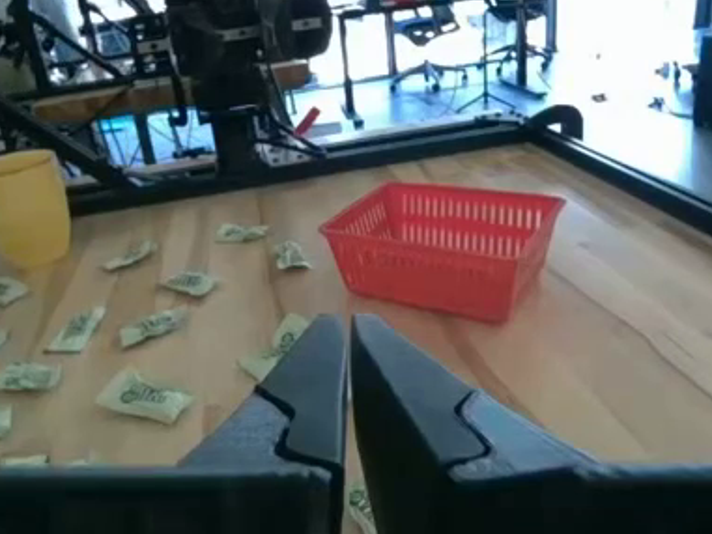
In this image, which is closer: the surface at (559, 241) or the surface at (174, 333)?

the surface at (174, 333)

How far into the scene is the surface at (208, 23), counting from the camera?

53.2 cm

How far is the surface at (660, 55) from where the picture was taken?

422.7 cm

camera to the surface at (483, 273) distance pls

39.7 cm

